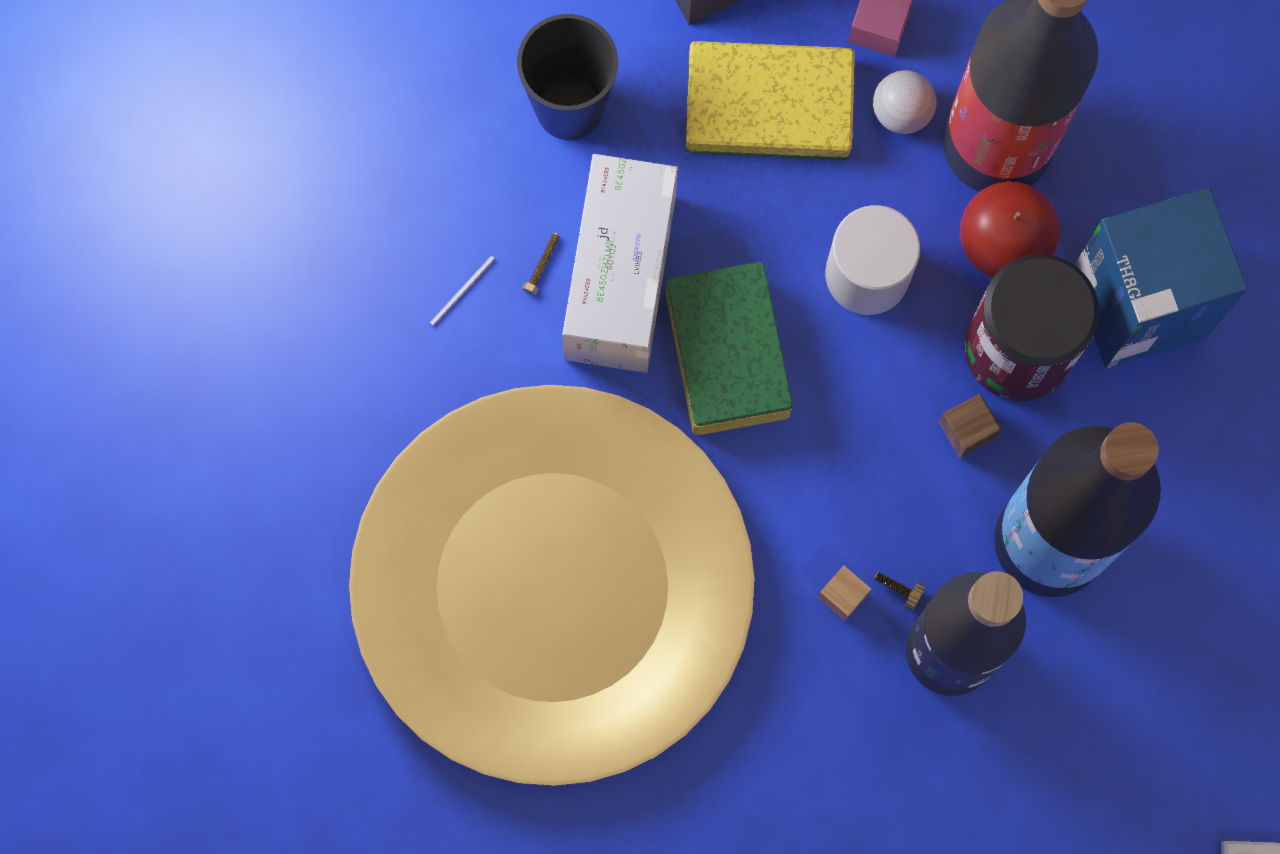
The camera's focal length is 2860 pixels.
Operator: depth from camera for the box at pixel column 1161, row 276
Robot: 1.81 m
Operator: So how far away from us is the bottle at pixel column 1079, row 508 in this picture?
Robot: 1.69 m
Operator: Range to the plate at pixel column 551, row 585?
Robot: 1.89 m
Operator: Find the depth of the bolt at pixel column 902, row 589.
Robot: 1.88 m
